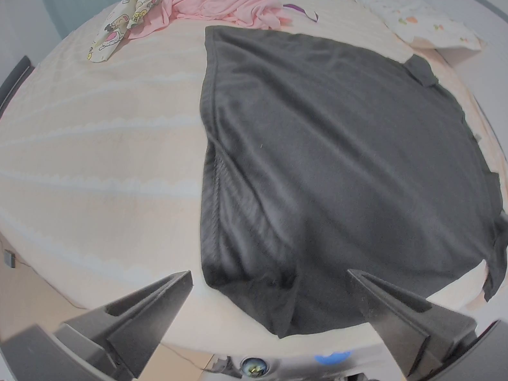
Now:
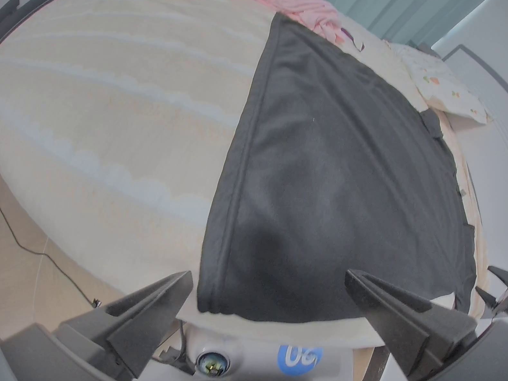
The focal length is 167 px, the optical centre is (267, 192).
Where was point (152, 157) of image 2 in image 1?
[131, 248]
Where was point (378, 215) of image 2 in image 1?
[360, 227]
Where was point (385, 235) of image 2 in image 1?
[373, 246]
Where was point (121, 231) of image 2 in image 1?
hidden
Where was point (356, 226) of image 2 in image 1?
[330, 252]
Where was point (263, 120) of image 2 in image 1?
[206, 176]
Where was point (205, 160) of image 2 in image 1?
[167, 239]
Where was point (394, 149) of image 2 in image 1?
[375, 131]
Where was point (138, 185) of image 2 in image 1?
[130, 273]
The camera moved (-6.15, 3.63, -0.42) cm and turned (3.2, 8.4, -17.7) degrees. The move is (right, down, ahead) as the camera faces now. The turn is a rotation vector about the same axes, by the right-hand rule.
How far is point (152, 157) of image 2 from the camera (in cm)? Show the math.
Match in image 1: (131, 248)
Lens distortion: too large to triangulate
Depth ~ 9.6 cm
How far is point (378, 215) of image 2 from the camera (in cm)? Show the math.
Match in image 1: (360, 227)
Lens distortion: too large to triangulate
Depth ~ 14.4 cm
